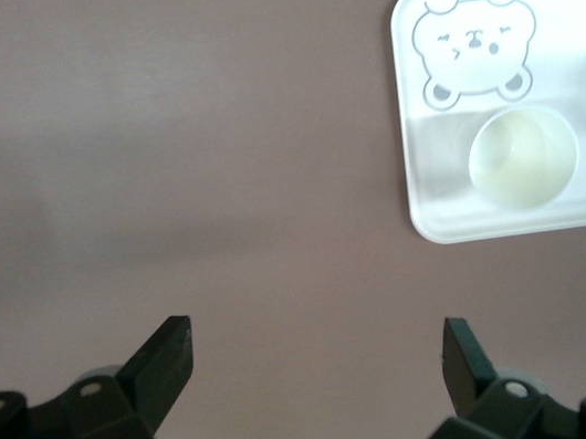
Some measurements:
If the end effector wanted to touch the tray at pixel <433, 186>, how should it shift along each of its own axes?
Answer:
90 mm to the right, 36 mm up, 224 mm forward.
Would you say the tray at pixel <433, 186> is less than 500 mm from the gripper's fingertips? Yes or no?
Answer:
Yes.
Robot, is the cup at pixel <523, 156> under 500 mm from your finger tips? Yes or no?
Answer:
Yes.
